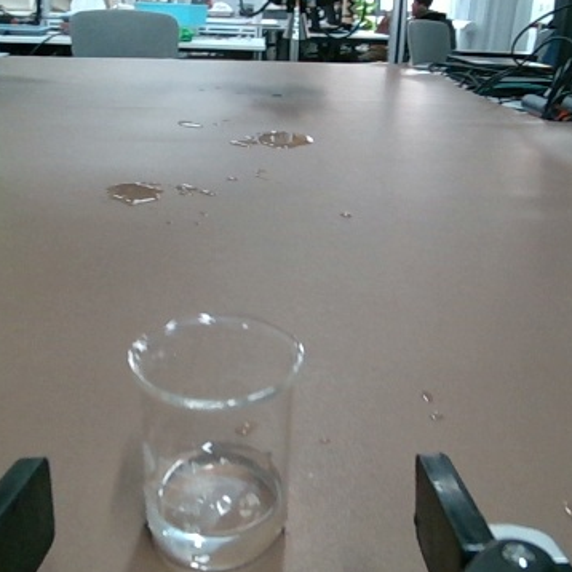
TCP to the cup located at <214, 374> along tool axis (cm) ... 2.2
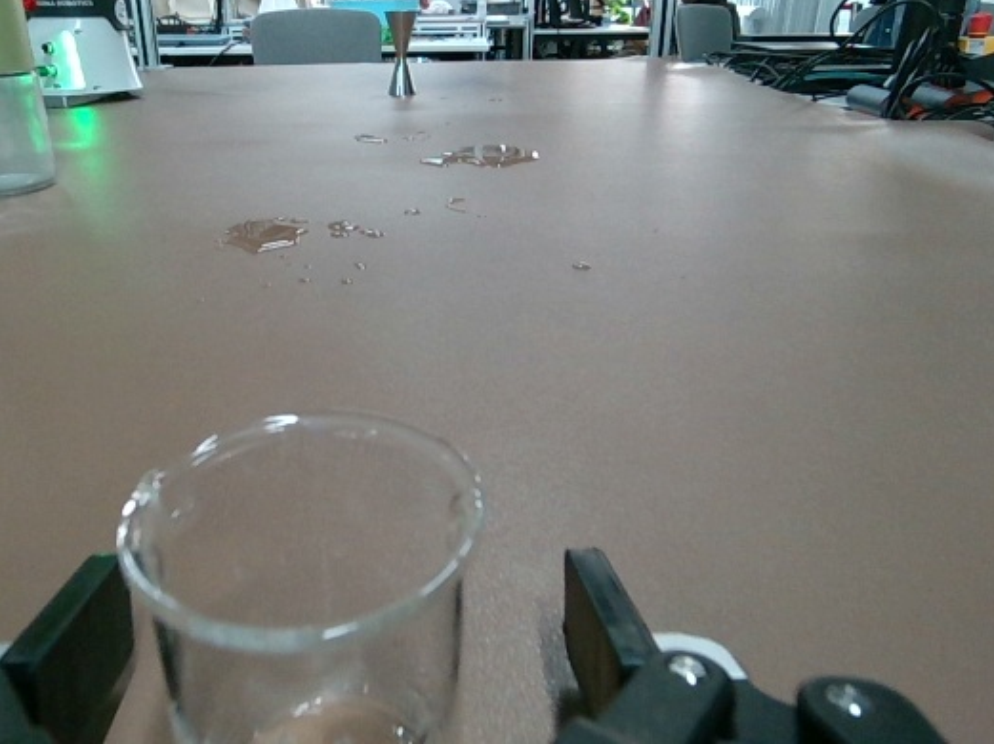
TCP to the cup located at <294, 554> along tool axis (cm) ... 1.2
